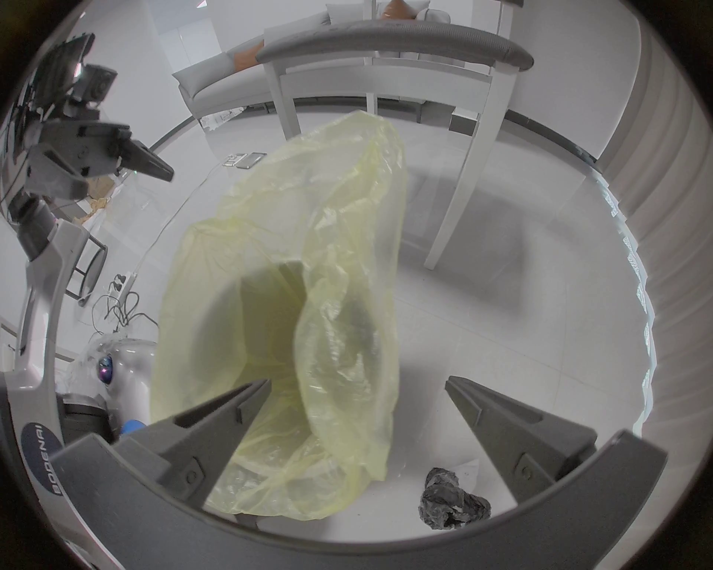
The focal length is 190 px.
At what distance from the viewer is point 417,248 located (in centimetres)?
48.7

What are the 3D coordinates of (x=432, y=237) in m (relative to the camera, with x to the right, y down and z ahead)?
(0.209, -0.134, 0.500)

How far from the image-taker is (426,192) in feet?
1.904

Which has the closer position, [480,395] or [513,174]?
[480,395]

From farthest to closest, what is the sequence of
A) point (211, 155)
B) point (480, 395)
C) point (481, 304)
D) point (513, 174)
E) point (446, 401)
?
point (211, 155), point (513, 174), point (481, 304), point (446, 401), point (480, 395)

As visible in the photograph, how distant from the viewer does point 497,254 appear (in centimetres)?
46.2

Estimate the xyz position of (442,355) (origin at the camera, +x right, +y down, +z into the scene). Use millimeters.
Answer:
(180, 145, 371)

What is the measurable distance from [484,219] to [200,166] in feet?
5.045

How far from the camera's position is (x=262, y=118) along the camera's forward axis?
1.133m

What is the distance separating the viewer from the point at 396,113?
0.926 meters

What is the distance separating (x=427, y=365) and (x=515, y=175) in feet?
2.912

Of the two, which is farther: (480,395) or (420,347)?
(420,347)

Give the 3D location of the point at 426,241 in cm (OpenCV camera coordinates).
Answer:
(18.8, -12.0, 49.5)

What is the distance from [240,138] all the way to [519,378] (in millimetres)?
1784

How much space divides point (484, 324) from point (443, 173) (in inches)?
22.17

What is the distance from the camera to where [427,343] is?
385mm

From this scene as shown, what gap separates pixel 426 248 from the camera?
48.5cm

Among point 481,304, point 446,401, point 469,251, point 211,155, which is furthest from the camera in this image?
point 211,155

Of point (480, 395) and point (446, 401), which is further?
point (446, 401)

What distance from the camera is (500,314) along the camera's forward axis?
39.3cm

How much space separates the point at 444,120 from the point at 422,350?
1284 mm

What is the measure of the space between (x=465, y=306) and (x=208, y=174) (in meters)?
1.320

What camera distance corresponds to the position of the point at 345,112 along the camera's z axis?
38.83 inches
